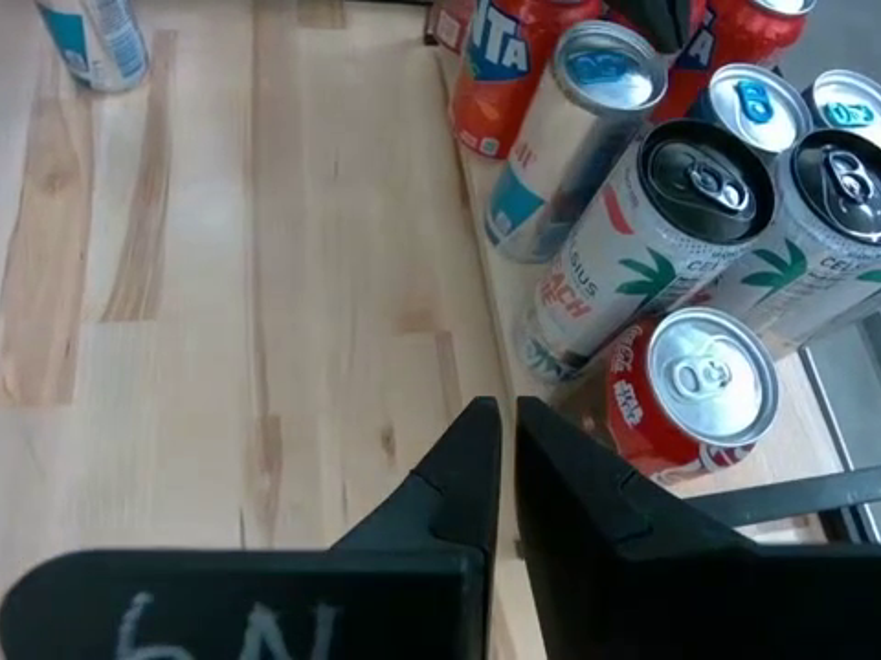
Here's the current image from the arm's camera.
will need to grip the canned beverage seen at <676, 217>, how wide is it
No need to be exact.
5 cm

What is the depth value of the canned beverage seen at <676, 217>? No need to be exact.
21 cm

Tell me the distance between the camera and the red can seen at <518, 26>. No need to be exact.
30 cm

